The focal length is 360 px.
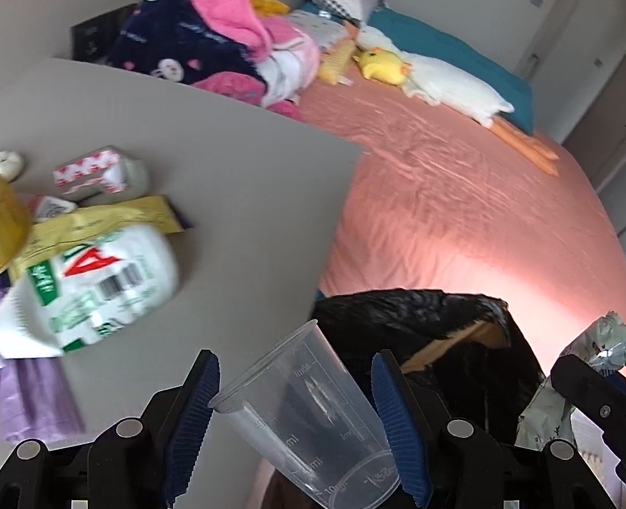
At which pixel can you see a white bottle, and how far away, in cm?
(94, 293), 17.4 cm

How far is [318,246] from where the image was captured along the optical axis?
0.951 feet

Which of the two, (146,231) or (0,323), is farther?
(146,231)

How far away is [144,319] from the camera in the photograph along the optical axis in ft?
0.680

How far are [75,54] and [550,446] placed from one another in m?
0.679

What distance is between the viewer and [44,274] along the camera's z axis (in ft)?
0.558

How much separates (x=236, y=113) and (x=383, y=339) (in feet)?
1.056

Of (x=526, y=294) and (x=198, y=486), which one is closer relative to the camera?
(x=198, y=486)

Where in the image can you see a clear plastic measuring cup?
(312, 432)

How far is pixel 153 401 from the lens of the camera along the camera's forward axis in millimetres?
83

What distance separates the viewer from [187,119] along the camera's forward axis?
13.63 inches

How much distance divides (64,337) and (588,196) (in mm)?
2058

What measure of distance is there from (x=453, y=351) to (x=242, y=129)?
1.520 ft

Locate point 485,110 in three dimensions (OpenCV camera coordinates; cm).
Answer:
(75.8, -64.2, 134.3)

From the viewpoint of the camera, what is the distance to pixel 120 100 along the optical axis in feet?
1.110

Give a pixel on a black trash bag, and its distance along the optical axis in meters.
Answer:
(439,328), 0.453 meters

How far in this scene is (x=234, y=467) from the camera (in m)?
0.171

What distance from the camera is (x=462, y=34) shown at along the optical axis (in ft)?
7.267

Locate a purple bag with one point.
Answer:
[2, 403]

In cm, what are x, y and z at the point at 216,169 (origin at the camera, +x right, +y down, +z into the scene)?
(-8.6, -7.8, 31.0)

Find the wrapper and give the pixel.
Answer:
(607, 342)

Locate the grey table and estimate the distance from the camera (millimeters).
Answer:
(181, 155), 309 millimeters

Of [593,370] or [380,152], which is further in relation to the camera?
[380,152]
